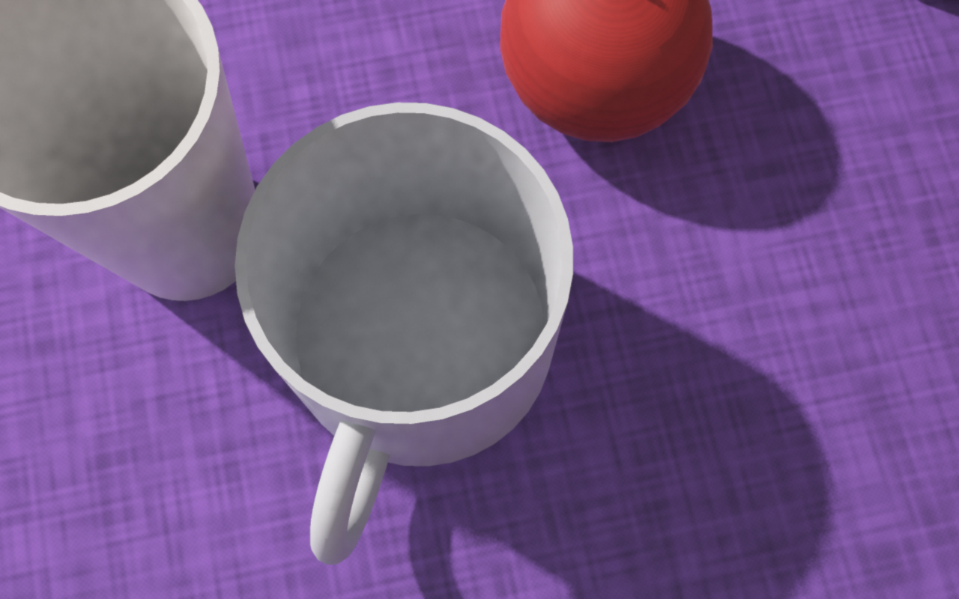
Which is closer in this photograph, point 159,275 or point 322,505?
point 322,505

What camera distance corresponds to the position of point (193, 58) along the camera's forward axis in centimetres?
31.0

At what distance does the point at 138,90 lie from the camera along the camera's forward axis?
34.0cm

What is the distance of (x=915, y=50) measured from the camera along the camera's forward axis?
15.79 inches

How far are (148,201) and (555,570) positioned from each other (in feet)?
0.569

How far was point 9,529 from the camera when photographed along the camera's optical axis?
1.160ft

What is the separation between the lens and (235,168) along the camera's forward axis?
0.313 meters

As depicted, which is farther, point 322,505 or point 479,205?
point 479,205

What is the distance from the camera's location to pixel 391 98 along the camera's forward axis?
396 mm

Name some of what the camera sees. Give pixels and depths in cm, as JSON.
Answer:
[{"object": "mug", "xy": [404, 293], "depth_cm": 37.1}]

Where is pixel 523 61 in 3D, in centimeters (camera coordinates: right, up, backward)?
(1.4, 7.7, -34.9)

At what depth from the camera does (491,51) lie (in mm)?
401

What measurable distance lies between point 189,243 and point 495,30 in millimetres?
151

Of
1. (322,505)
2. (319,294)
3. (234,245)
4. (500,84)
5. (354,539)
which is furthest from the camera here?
(500,84)

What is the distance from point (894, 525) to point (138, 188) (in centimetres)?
25.6

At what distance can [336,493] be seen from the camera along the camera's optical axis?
28.4 cm

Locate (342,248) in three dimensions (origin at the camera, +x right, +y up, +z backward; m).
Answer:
(-0.047, 0.018, -0.376)

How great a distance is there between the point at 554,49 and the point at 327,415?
13.5cm
